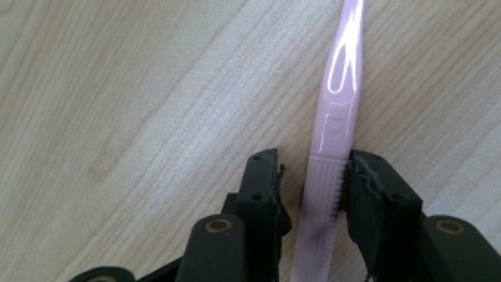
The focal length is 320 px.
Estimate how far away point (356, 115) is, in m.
0.100
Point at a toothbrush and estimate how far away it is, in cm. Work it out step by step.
Location: (340, 93)
Opposite edges: (308, 169), (343, 175)
Size in pixels = sqrt((343 - 308)^2 + (175 - 169)^2) = 36 px
True size ≈ 1.1 cm
Depth = focal length * true size / size in pixels = 320 * 1.1 / 36 = 9.8 cm
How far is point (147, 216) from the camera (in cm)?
11.5
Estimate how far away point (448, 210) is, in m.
0.107
